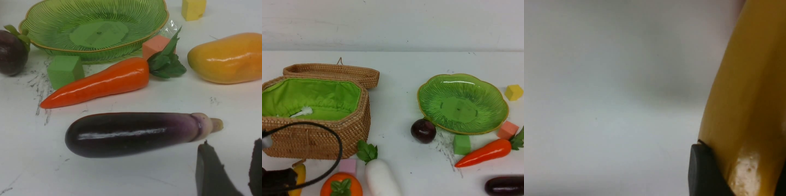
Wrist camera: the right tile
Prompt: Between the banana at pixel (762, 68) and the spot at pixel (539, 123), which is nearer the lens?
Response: The banana at pixel (762, 68).

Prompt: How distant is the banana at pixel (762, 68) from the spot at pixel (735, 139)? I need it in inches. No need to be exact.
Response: 1 inch.

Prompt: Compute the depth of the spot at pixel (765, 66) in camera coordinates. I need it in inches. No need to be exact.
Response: 3 inches.

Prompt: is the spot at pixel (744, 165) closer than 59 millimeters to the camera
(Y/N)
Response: N.

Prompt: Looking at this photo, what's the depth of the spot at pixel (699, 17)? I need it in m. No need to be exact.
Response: 0.17 meters.

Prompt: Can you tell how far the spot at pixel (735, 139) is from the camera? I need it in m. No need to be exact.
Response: 0.08 meters.

